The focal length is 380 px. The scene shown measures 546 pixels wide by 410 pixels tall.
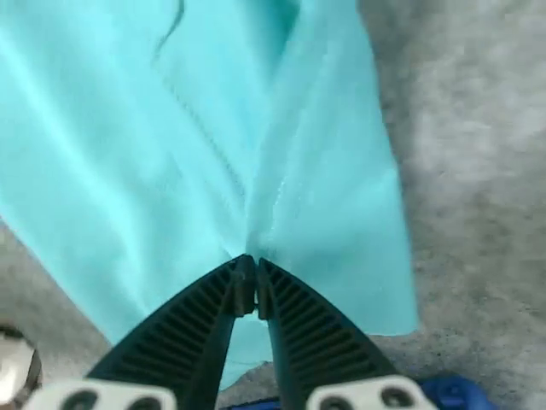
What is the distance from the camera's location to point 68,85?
0.132 metres

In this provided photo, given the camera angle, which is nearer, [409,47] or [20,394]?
[409,47]

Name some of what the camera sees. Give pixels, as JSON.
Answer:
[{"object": "teal shirt", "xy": [223, 128]}]

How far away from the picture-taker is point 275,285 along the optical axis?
4.50 inches

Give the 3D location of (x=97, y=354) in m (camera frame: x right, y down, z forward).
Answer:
(-0.105, 0.085, 0.221)

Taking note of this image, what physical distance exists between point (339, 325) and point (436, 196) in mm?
63

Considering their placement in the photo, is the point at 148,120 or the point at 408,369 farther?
the point at 408,369

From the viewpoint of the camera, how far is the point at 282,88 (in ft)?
0.375

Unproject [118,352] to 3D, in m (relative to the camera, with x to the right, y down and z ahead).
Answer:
(-0.036, 0.032, 0.085)

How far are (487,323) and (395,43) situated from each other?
11.5 cm

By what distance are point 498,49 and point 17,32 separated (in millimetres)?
152

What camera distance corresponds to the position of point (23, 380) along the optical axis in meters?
0.230

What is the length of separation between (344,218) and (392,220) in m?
0.016

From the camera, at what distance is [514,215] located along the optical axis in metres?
0.131

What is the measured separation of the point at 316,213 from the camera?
135 mm

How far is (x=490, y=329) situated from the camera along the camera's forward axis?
156mm

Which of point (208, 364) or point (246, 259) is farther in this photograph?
point (246, 259)

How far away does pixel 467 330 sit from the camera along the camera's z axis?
15.9cm
